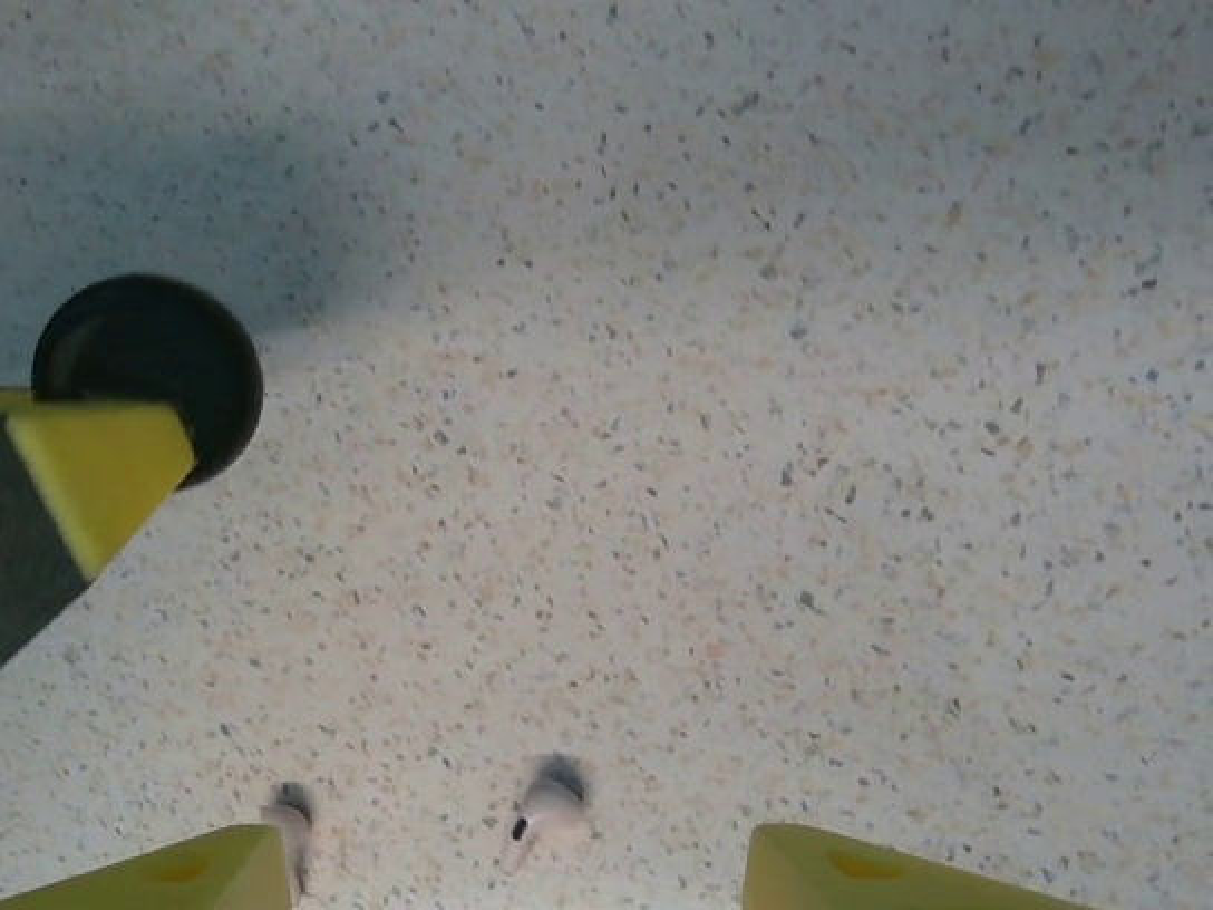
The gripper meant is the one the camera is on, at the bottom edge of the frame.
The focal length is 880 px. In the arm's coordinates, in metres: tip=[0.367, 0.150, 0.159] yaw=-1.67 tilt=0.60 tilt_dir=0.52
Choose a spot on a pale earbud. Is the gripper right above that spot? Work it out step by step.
Pale earbud: pixel (551, 808)
Where the gripper would land: (719, 683)
Gap right in the picture ≈ -0.045 m
Gap up in the picture ≈ -0.035 m
Picture right, in the arm's axes = (cos(yaw), sin(yaw)) = (cos(-1.67), sin(-1.67)) = (-0.099, -0.995)
Picture up, in the arm's axes = (-sin(yaw), cos(yaw)) = (0.995, -0.099)
Move = gap right · picture right + gap up · picture up = -0.045 · (-0.099, -0.995) + (-0.035) · (0.995, -0.099) = (-0.030, 0.048) m
Goal = tip + move = (0.367, 0.150) + (-0.030, 0.048) = (0.337, 0.198) m
Length of the move = √((-0.030)² + 0.048²) = 0.057 m
Lined up (within 0.02 m)? 0.057 ≥ 0.02, so no
